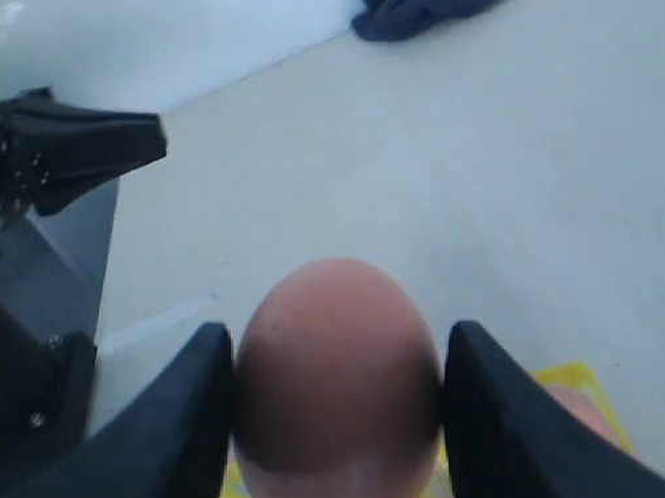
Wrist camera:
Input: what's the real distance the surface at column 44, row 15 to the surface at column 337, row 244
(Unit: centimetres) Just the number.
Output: 46.9
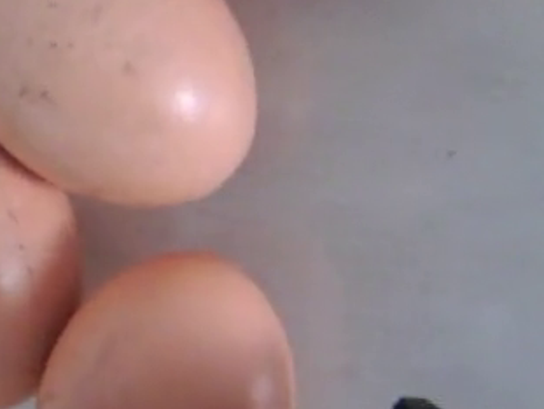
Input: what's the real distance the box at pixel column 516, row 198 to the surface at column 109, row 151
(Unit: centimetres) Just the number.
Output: 7.0
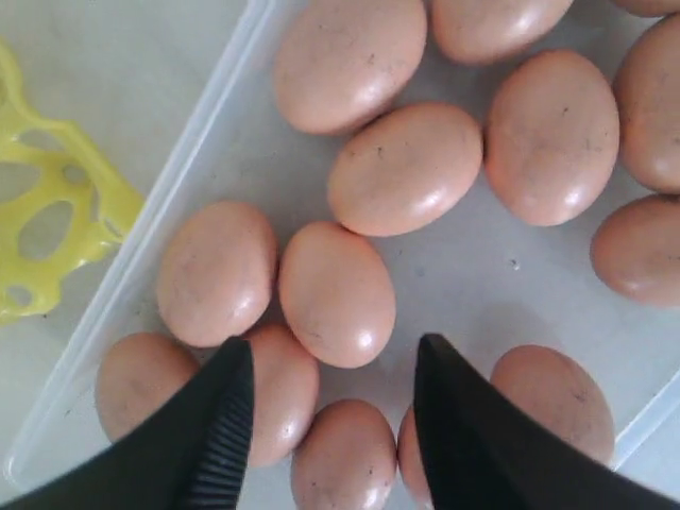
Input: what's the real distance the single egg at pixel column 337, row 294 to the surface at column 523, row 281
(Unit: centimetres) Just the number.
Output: 9.6
